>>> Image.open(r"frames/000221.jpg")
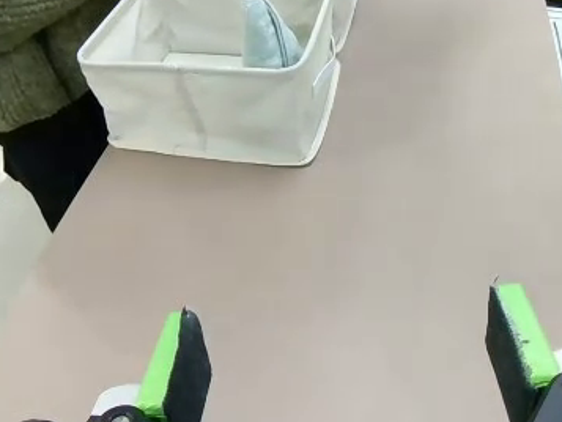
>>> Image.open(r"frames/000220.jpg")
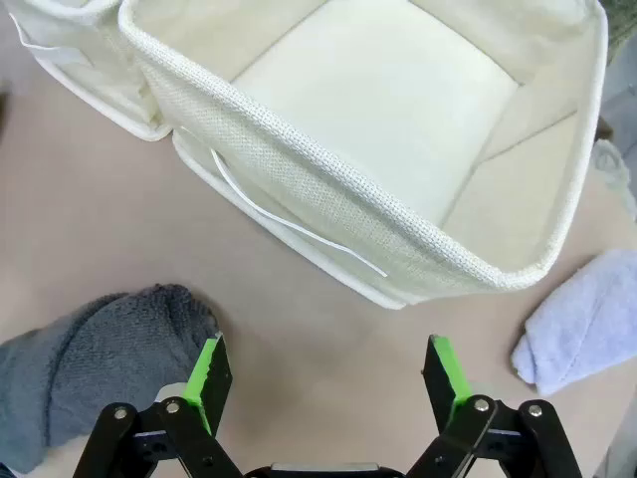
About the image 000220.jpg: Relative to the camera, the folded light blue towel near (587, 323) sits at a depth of 22.0 centimeters.
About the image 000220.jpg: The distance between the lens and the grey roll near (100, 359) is 20.2 centimeters.
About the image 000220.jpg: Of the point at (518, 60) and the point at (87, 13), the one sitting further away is the point at (518, 60).
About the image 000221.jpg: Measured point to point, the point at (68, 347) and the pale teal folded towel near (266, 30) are 38.4 centimeters apart.
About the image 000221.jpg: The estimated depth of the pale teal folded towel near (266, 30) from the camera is 56.7 centimeters.
